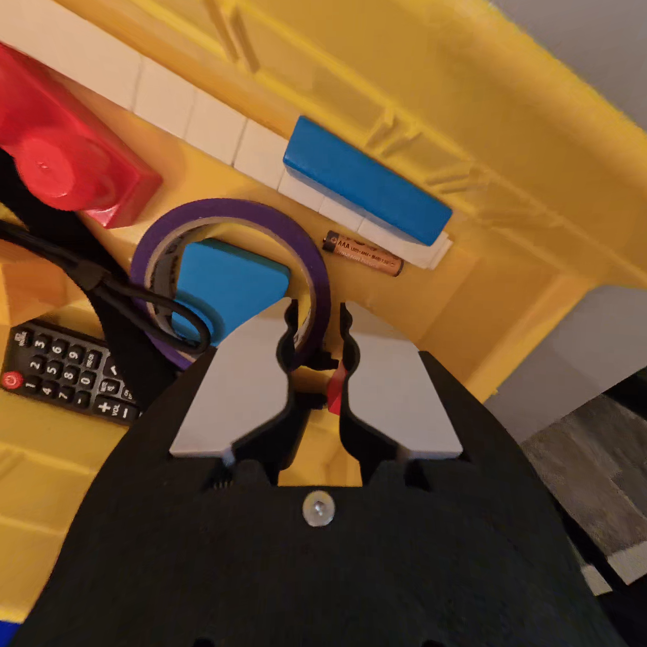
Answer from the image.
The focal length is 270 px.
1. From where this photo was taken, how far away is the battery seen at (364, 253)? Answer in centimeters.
About 13.9 centimeters
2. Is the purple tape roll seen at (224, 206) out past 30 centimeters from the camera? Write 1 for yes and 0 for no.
0
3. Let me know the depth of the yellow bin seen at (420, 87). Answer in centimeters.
About 5.2 centimeters
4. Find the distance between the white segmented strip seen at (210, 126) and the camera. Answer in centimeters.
About 10.8 centimeters
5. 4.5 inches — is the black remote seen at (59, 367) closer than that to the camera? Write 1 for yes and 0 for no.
0
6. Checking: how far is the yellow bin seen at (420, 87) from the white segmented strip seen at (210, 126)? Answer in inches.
About 3.6 inches
